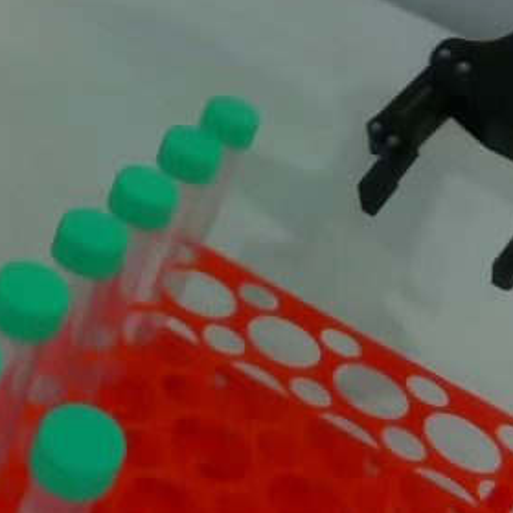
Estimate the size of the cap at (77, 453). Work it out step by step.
Real span ≈ 2.2 cm
Opposite edges: (60, 497), (95, 409)
Span in the image = sqrt((95 - 60)^2 + (497 - 409)^2) = 95 px
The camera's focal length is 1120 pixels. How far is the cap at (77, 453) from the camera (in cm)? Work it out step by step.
Depth = focal length * real span / span in the image = 1120 * 2.2 / 95 = 25.9 cm
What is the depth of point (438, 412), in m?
0.412
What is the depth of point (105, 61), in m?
0.667
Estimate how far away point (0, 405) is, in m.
0.311
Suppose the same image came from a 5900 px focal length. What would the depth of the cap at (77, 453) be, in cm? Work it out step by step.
Depth = focal length * real span / span in the image = 5900 * 2.2 / 95 = 136.6 cm
